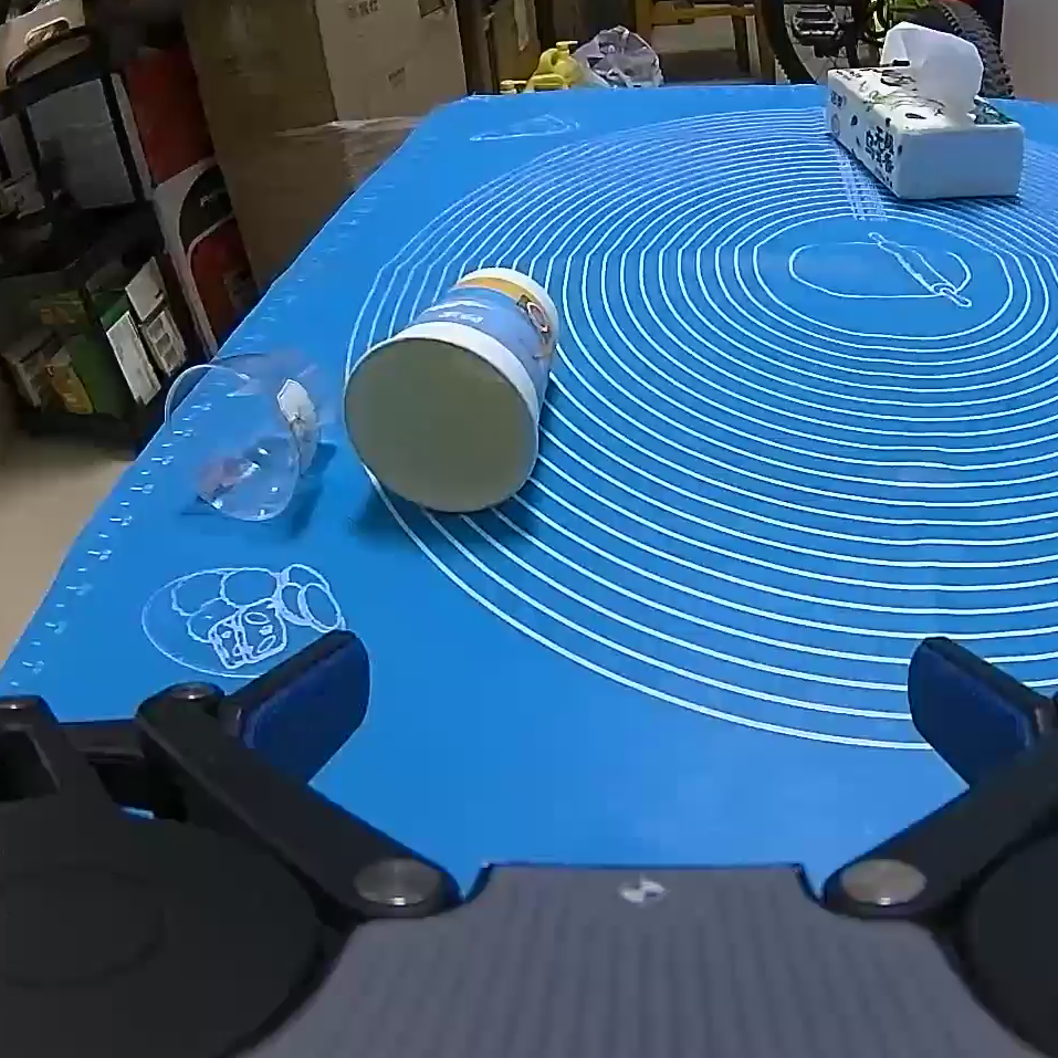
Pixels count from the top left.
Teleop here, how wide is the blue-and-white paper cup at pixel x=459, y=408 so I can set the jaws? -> about 6.7cm
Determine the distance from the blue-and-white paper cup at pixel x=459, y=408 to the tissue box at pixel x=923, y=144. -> about 33.9cm
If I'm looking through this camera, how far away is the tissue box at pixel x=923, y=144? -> about 45.4cm
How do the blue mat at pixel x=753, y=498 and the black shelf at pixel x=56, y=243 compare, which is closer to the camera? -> the blue mat
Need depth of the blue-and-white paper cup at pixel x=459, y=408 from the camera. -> about 26.9cm
